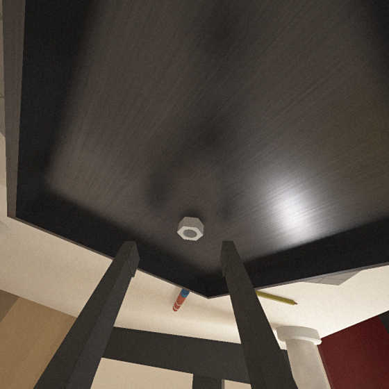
How far off is the marker at column 181, row 300 from whoever took this picture?
(1) 59.3 centimeters
(2) 27.9 centimeters
Answer:
(2)
How far does the camera sit from the surface at column 379, row 334?
(1) 135.4 centimeters
(2) 85.1 centimeters
Answer:
(1)
How far away from the viewer does the surface at column 297, row 308 sit?
(1) 27.9 centimeters
(2) 46.1 centimeters
Answer:
(1)
Estimate how far the pen at column 275, row 298 lies from the marker at column 181, row 300 in the physical scene.
(1) 10.0 centimeters
(2) 15.3 centimeters
(3) 23.3 centimeters
Answer:
(2)
Tell me how far into the scene the pen at column 275, row 298 sits, measured from the camera.
(1) 24.3 centimeters
(2) 2.4 centimeters
(3) 11.2 centimeters
(4) 5.1 centimeters
Answer:
(1)
From where this photo was taken, how far away is the nut at column 192, row 225?
(1) 43.2 centimeters
(2) 78.6 centimeters
(3) 13.1 centimeters
(4) 23.7 centimeters
Answer:
(3)
I want to know how far the surface at column 297, row 308 is from the surface at column 191, row 52.
(1) 170.4 centimeters
(2) 80.5 centimeters
(3) 38.0 centimeters
(4) 360.7 centimeters
Answer:
(3)
Say the depth of the surface at column 143, row 354.
(1) 32.7 centimeters
(2) 68.4 centimeters
(3) 143.1 centimeters
(4) 299.3 centimeters
Answer:
(2)
